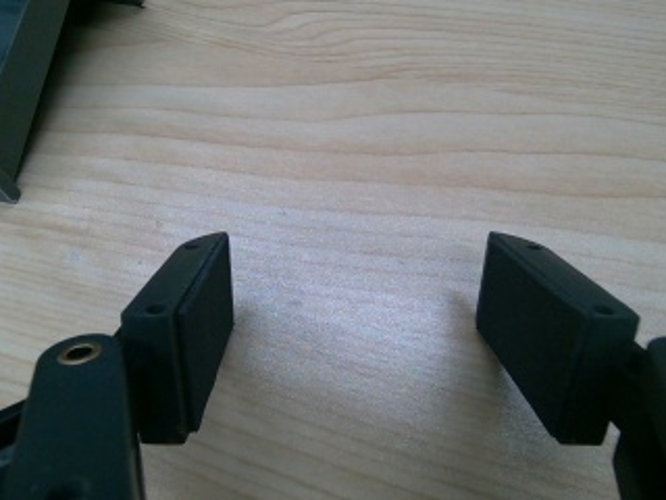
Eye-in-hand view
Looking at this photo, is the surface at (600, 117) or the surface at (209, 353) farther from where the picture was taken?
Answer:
The surface at (600, 117)
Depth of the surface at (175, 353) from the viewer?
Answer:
0.065 m
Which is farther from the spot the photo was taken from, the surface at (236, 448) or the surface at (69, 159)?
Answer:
The surface at (69, 159)
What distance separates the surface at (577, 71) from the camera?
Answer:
0.150 m
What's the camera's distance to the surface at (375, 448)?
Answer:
0.092 m
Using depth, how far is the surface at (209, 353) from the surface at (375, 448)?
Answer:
0.041 m
